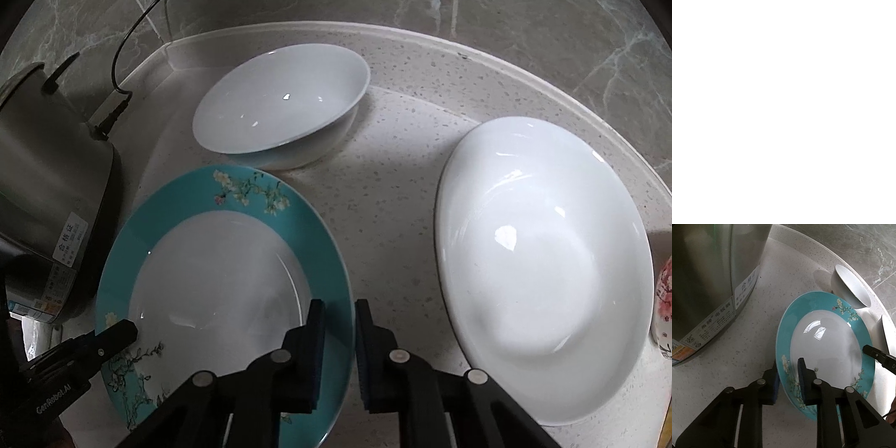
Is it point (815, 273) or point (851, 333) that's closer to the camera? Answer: Point (851, 333)
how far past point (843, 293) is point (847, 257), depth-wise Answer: 2.0 inches
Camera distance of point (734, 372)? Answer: 4.3 inches
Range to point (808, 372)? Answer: 3.8 inches
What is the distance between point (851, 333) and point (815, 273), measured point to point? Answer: 8.0 inches
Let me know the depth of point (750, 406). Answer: 2.1 inches
